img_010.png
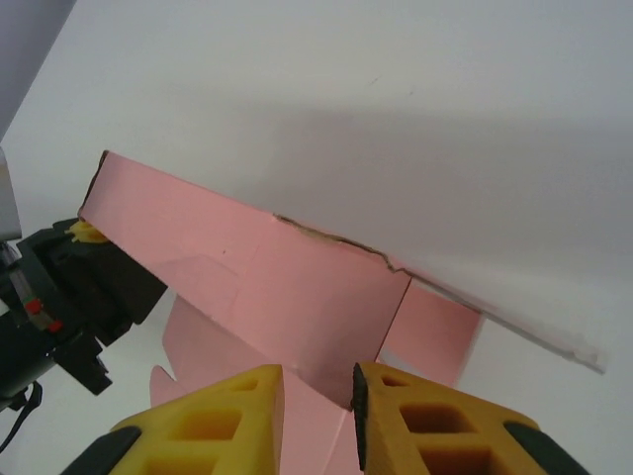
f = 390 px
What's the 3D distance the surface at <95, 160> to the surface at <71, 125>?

About 84 mm

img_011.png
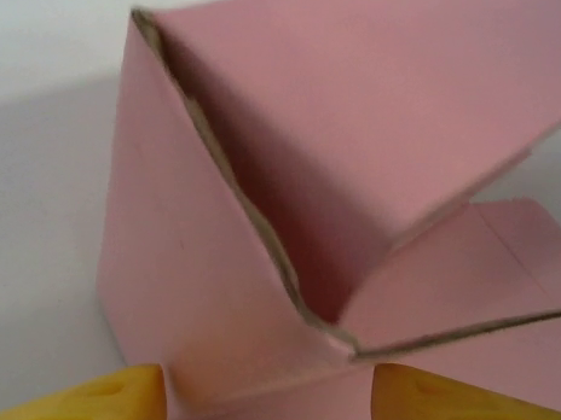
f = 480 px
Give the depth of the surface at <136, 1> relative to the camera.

About 197 mm

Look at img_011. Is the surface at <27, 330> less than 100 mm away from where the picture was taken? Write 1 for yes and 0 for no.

0

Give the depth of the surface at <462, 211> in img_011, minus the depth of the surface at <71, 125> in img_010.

-297 mm

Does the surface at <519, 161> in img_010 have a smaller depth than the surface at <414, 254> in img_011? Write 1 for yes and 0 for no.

0

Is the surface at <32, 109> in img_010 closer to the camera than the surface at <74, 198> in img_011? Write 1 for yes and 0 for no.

0

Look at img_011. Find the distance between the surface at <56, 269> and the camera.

About 135 mm

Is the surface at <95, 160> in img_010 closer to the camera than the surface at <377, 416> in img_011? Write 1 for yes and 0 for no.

0

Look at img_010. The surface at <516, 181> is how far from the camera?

About 307 mm

